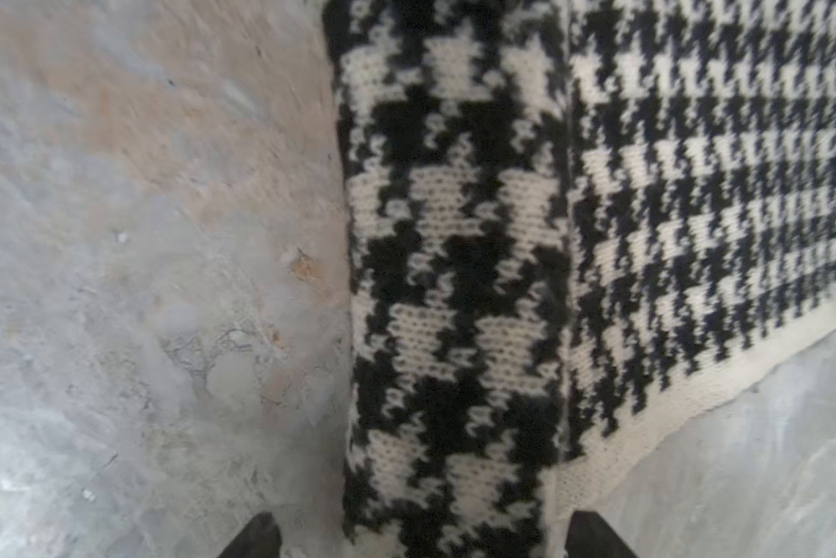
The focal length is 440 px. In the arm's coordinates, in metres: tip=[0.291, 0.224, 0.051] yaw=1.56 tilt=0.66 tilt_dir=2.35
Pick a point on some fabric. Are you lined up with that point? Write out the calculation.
Fabric: at (612, 156)
Where the gripper would land if lowered straight down: (427, 527)
Error right in the image ≈ 0.092 m
Error up in the image ≈ 0.091 m
Image right, in the arm's axes = (cos(yaw), sin(yaw)) = (cos(1.56), sin(1.56)) = (0.011, 1.000)
Image up, in the arm's axes = (-sin(yaw), cos(yaw)) = (-1.000, 0.011)
Move = error right * image right + error up * image up = 0.092 * (0.011, 1.000) + 0.091 * (-1.000, 0.011) = (-0.090, 0.093) m
Goal = tip + move = (0.291, 0.224) + (-0.090, 0.093) = (0.201, 0.317) m
Distance to move = sqrt((-0.090)^2 + 0.093^2) = 0.129 m
Lined up (within 0.02 m)? 0.129 >= 0.02, so no
